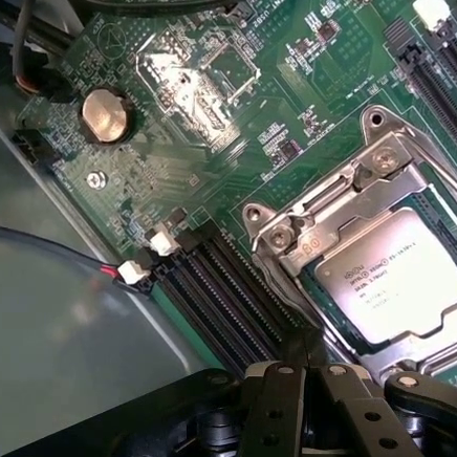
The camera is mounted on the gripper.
> For someone facing the lens head-on, which arm, right or left, could reach the cpu without crossing their body?
Left.
> If this photo were cropped to just its left half, would most of the cpu survive the crop?
No.
